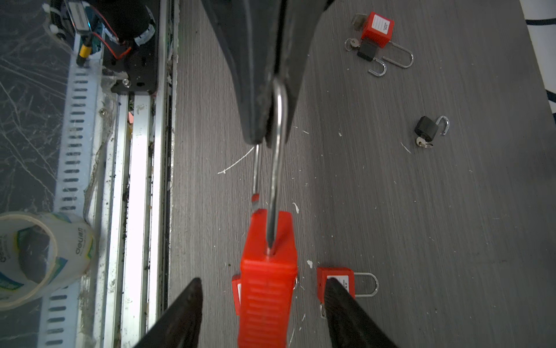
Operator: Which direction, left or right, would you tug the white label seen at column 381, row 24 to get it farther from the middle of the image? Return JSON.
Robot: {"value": "right"}
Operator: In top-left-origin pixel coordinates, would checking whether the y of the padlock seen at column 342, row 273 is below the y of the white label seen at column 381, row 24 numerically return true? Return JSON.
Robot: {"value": "no"}
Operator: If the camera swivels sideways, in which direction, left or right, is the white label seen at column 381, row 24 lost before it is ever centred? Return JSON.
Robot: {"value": "left"}
